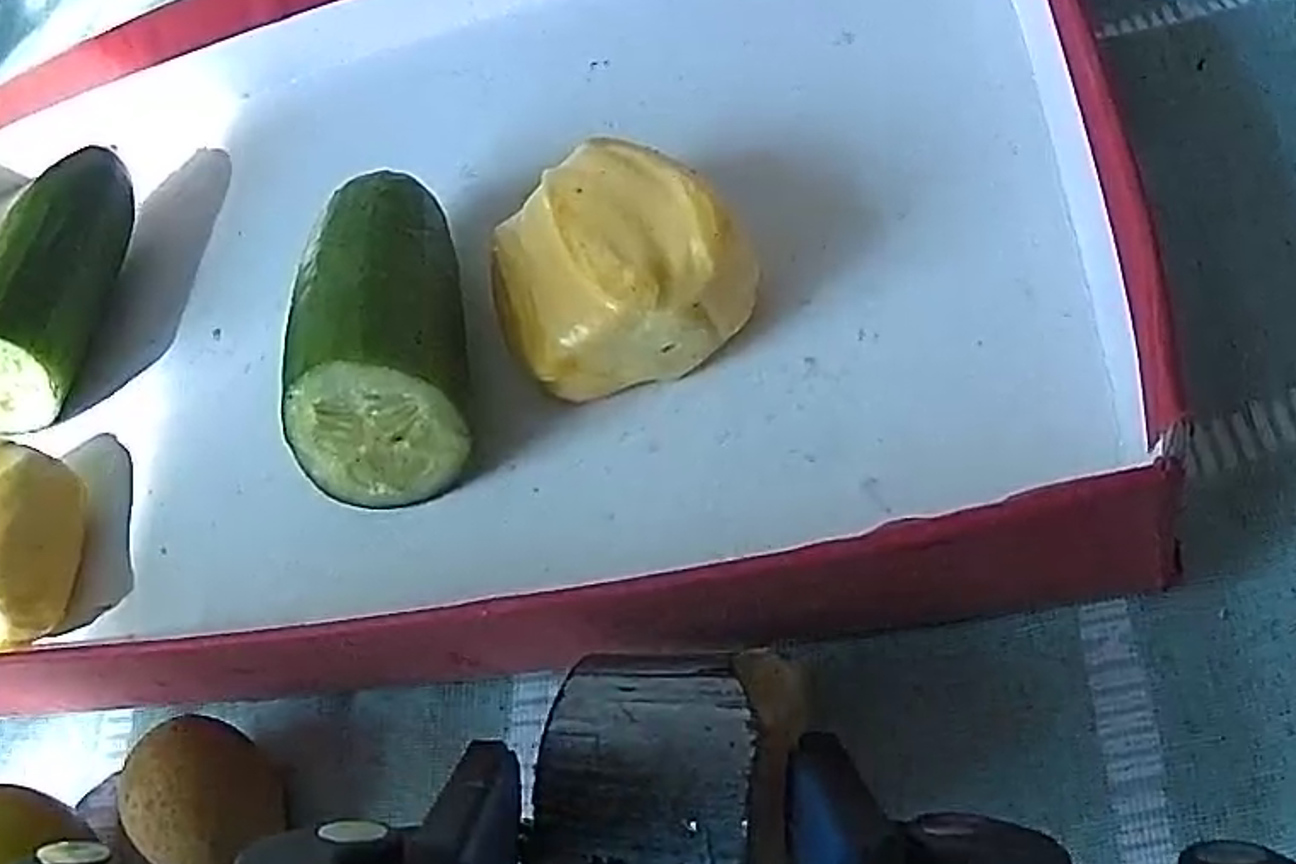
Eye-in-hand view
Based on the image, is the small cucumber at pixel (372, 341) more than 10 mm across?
Yes.
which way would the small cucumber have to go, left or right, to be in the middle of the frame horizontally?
Right.
